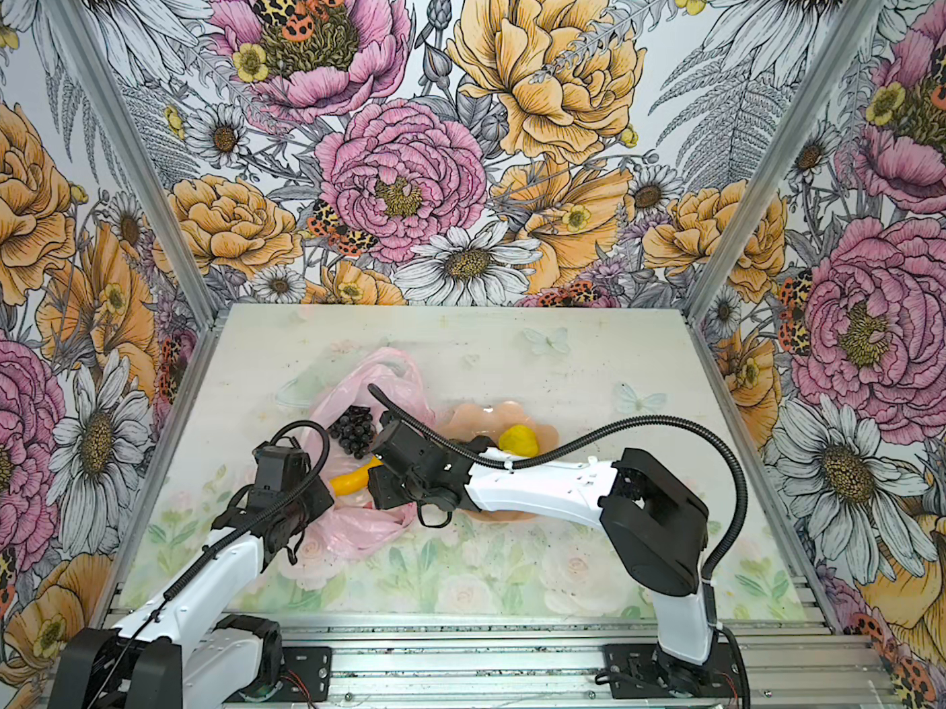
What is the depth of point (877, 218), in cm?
77.3
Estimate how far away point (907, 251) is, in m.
0.726
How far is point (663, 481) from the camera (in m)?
0.520
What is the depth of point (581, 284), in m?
1.235
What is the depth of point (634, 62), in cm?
85.9
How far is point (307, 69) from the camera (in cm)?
86.2
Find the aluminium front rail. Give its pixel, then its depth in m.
(477, 661), 0.783 m
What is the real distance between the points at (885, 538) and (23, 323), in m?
1.281
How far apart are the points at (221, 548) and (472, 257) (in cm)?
80.9
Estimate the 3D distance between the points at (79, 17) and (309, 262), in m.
0.555
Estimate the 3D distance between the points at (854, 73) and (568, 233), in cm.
51.1
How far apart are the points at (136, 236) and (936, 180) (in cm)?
128.0
